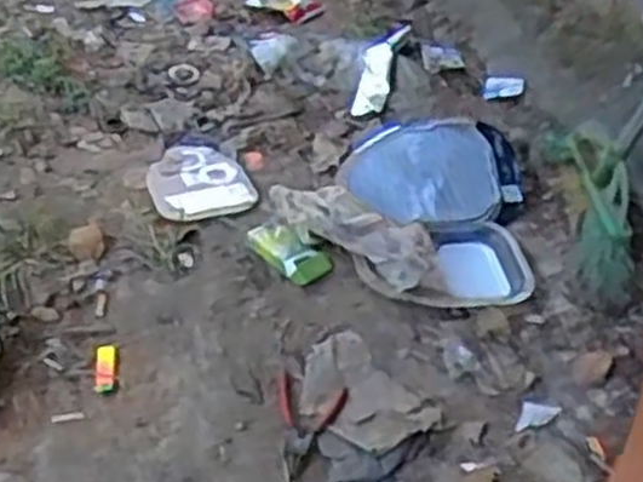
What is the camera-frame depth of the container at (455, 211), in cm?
137.0
